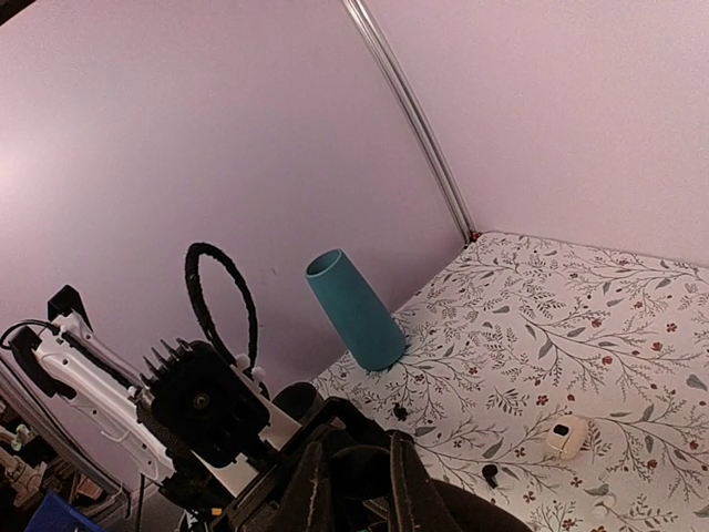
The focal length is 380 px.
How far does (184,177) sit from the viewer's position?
0.617m

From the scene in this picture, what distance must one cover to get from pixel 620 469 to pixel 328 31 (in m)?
0.874

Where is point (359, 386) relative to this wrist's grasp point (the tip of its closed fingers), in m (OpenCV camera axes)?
(0.005, 0.161, 0.545)

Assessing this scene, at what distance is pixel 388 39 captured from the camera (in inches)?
28.08

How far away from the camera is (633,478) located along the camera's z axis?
0.276 metres

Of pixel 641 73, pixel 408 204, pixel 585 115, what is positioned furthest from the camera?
pixel 408 204

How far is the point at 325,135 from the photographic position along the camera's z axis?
2.375 feet

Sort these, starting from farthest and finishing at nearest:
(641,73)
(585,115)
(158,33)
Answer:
(158,33) > (585,115) > (641,73)

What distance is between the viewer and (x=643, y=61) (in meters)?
0.343

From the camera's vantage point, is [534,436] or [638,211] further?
[638,211]

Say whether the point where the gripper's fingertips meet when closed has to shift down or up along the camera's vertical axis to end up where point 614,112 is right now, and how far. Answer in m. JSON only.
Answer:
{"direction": "up", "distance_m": 0.272}

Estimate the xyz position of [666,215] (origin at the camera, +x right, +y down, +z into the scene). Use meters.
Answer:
(0.478, -0.074, 0.443)

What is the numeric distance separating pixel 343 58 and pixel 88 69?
0.509 m

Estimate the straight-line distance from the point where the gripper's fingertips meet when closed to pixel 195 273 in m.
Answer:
0.127

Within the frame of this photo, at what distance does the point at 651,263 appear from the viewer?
0.491m

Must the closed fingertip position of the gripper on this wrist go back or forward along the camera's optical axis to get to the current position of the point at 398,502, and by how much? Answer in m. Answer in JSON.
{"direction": "back", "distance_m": 0.030}

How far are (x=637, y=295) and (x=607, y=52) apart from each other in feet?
1.168

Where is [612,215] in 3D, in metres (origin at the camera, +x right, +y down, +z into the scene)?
(0.437, -0.082, 0.540)

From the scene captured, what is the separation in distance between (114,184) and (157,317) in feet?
0.834

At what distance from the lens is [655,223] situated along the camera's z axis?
1.537 ft

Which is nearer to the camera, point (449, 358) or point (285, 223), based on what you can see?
point (449, 358)

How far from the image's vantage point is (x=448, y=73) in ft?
2.151

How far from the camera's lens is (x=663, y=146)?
0.391 m

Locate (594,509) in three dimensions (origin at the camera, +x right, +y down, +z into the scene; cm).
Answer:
(24.3, 25.0, 27.5)

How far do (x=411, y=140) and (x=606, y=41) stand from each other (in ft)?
1.626

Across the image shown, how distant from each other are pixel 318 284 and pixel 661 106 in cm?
56.6

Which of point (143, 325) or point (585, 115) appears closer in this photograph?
point (585, 115)
